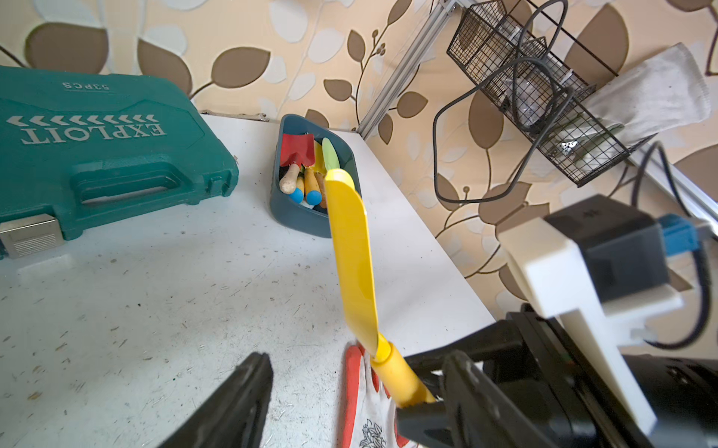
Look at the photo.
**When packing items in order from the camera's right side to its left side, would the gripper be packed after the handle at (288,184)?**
No

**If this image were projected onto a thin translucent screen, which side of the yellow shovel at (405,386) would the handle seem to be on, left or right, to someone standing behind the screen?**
Right

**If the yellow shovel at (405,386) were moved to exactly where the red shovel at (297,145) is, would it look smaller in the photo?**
Yes

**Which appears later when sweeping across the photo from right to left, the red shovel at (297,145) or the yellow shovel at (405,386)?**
The red shovel

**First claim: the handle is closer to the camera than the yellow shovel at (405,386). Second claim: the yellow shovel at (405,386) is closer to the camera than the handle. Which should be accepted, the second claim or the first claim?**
The second claim

